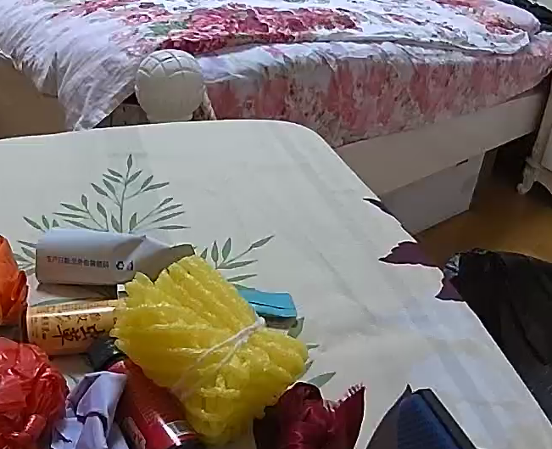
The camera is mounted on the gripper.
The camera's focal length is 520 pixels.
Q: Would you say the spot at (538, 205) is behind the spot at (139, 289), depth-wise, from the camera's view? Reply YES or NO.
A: YES
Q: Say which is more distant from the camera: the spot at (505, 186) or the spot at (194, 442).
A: the spot at (505, 186)
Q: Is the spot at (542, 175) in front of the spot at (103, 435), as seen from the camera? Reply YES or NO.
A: NO
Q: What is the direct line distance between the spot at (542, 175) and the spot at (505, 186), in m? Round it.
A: about 0.17 m
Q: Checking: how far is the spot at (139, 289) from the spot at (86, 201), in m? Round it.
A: about 0.18 m
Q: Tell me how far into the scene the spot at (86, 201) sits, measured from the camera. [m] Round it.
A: about 0.35 m
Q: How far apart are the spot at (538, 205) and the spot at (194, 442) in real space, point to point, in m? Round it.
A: about 1.99 m
